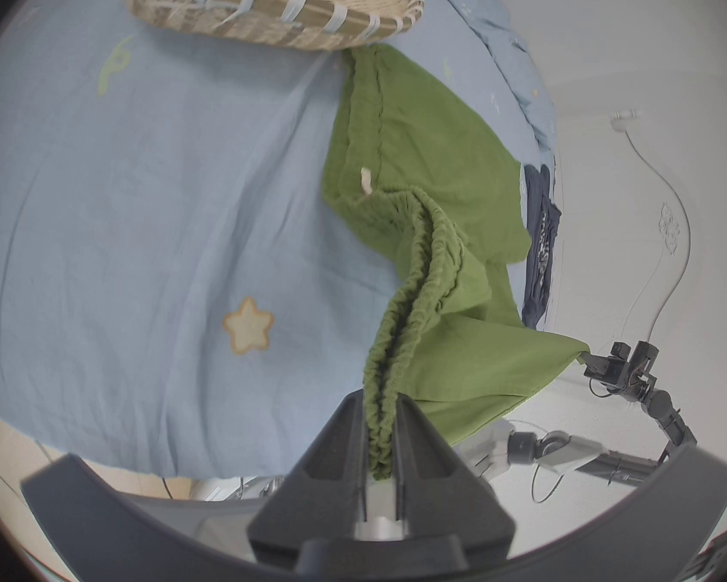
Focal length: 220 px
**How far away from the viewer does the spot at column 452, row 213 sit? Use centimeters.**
22.9 cm

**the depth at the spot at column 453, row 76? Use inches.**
9.9 in

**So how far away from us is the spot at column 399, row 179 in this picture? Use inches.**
6.7 in

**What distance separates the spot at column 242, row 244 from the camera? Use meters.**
0.134 m

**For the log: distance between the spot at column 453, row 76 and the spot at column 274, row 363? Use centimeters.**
46.2 cm

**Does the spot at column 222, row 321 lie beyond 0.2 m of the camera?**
no

